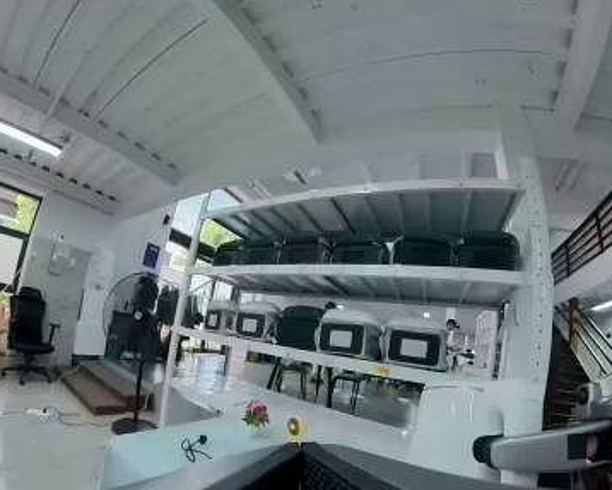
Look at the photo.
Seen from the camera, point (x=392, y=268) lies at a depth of 108.7 cm.
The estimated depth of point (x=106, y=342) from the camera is 320.5 cm.
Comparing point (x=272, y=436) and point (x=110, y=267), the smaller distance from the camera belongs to point (x=272, y=436).
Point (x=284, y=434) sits 93.3 cm from the camera.
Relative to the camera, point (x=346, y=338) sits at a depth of 118.3 cm.
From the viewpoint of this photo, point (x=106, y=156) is 282.4 cm away.
